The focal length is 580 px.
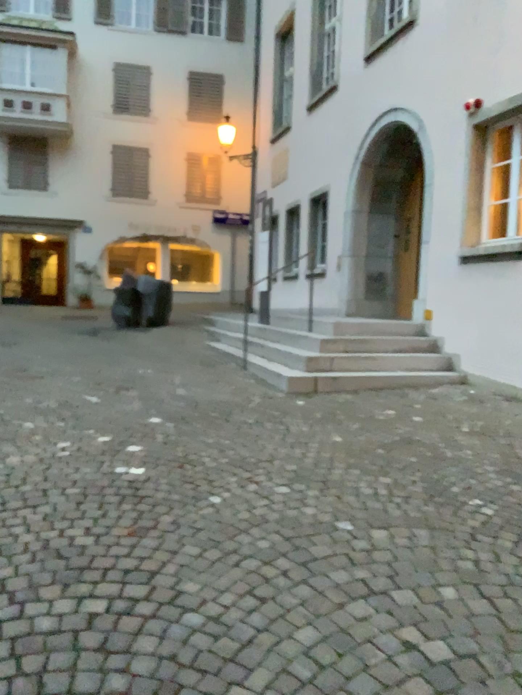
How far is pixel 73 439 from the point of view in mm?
4152

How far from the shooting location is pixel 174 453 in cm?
394

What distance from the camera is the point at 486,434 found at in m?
4.47

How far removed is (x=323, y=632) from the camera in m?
2.12

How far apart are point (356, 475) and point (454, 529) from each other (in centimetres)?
80

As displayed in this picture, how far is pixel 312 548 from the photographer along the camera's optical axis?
2.71 m

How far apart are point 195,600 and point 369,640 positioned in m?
0.68

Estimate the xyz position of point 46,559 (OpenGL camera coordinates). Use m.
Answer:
(-0.94, -0.96, -2.56)

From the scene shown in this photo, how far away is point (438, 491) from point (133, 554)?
1785 millimetres

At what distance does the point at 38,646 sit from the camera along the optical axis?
2.00 m

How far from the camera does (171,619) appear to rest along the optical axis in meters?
2.18

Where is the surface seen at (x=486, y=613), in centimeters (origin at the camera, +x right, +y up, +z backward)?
(87, -105, -225)

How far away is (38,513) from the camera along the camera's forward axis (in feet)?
9.86

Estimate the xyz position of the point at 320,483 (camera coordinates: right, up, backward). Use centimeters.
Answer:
(36, -86, -349)

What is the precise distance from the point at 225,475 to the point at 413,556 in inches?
51.8

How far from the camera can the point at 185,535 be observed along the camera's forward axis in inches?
111
